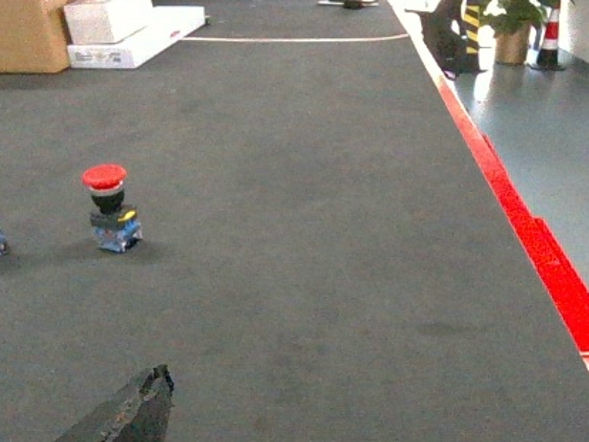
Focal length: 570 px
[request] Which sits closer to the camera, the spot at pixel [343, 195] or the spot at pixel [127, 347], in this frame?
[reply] The spot at pixel [127, 347] sits closer.
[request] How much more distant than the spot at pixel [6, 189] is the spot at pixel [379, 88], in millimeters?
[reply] 355 mm.
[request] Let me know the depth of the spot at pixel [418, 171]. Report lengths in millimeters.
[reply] Somewhere near 738 mm.
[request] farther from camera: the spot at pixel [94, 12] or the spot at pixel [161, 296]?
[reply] The spot at pixel [94, 12] is deeper.
